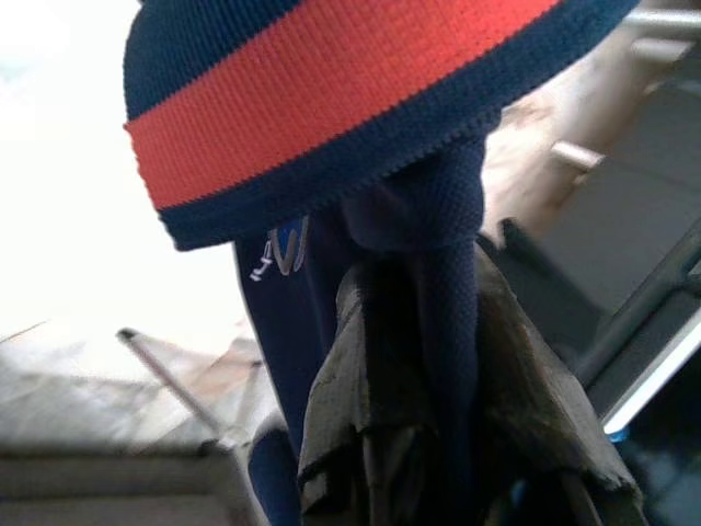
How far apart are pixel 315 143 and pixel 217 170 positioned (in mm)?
17

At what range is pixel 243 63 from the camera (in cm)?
6.0

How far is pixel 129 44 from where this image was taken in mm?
71

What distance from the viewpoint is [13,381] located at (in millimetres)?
971

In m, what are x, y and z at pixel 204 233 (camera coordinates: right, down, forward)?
(-0.023, -0.004, 0.070)

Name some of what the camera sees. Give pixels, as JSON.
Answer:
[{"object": "red collar band", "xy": [328, 103]}]

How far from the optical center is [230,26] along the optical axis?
0.197 ft

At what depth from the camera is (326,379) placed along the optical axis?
0.063m

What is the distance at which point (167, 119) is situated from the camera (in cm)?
6.7

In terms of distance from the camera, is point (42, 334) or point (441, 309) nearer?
point (441, 309)

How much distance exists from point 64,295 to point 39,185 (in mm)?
240

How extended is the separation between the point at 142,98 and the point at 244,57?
0.067 ft

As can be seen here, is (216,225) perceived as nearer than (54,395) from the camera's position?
Yes

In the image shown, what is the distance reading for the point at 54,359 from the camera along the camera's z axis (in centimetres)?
99.0

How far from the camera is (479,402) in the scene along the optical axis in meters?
0.058

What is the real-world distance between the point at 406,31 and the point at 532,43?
0.015m

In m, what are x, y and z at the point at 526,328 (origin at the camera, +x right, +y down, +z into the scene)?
(0.025, 0.010, 0.064)
